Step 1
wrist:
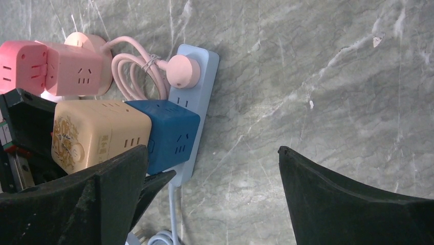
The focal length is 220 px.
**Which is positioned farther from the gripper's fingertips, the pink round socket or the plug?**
pink round socket

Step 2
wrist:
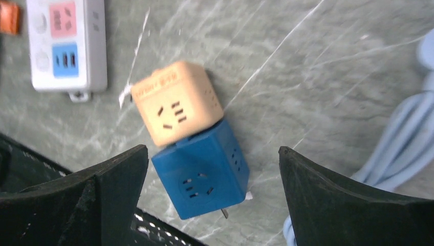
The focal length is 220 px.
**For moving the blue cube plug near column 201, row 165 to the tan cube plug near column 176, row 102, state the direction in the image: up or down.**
up

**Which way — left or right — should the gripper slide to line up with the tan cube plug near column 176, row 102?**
left

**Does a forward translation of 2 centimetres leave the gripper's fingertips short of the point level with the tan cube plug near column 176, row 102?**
Yes

